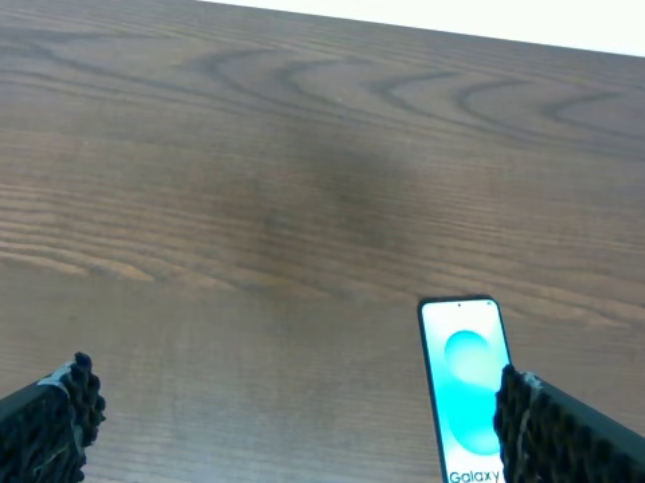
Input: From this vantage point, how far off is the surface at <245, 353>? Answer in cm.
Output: 37.5 centimetres
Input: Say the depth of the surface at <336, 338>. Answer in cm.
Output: 38.9 centimetres
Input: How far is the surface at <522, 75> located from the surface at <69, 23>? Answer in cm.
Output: 53.6 centimetres
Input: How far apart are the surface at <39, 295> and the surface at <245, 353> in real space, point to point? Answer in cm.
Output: 18.9 centimetres
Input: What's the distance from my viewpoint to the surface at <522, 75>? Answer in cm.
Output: 53.4 centimetres
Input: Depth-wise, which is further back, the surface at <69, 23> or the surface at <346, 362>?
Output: the surface at <69, 23>
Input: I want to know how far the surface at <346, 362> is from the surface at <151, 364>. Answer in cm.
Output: 16.7 centimetres
